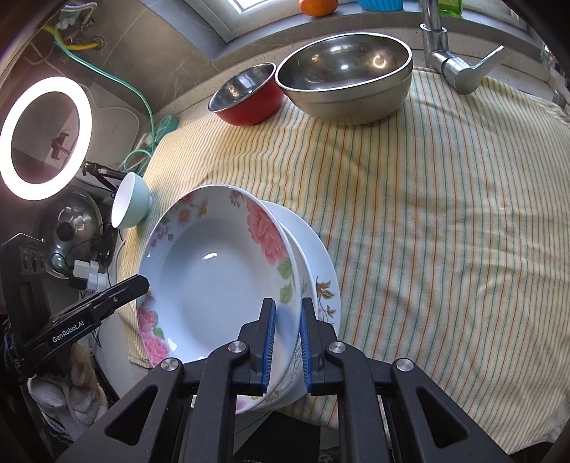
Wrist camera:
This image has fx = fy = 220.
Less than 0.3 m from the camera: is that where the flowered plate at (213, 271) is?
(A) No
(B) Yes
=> B
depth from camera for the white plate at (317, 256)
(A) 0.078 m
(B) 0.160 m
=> B
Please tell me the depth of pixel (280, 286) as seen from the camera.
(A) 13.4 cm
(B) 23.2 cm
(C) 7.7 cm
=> A
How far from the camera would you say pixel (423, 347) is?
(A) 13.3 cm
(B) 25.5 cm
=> A
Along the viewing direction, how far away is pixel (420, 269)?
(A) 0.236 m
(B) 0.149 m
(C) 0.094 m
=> B
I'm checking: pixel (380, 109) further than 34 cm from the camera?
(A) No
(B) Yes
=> A
